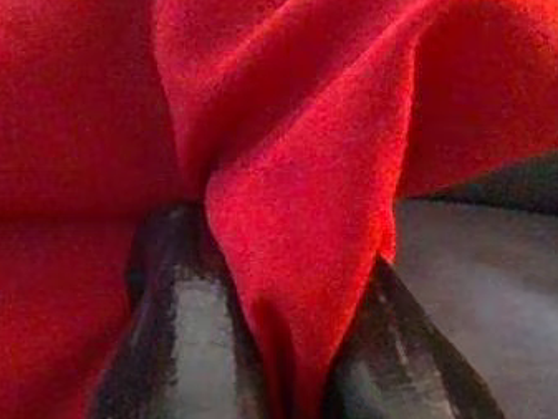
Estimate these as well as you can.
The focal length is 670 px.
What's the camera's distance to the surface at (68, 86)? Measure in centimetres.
8.7
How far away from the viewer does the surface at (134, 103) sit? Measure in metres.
0.088
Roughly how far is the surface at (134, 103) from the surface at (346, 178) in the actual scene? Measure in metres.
0.038
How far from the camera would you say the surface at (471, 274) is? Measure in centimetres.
61.4
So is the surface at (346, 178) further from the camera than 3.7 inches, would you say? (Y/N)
N
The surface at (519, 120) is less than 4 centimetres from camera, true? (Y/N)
N
